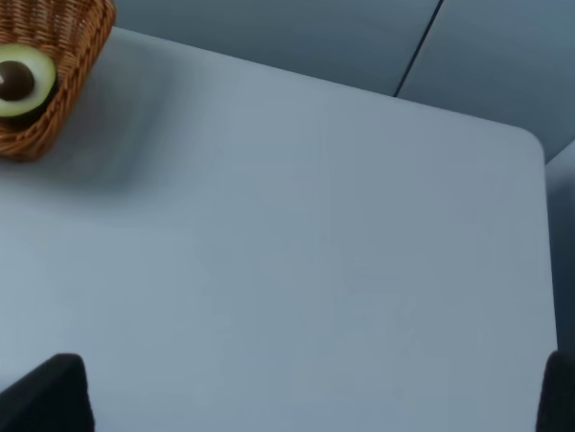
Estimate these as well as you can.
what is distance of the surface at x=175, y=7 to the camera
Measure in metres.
Around 0.656 metres.
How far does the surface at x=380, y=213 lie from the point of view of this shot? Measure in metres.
Around 0.571 metres.
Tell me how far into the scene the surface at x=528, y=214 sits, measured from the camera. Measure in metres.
Around 0.603 metres.
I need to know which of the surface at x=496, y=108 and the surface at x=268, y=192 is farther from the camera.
The surface at x=496, y=108.
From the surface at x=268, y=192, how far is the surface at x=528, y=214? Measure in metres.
Around 0.273 metres.
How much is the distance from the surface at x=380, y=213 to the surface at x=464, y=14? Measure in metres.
Around 0.219 metres.
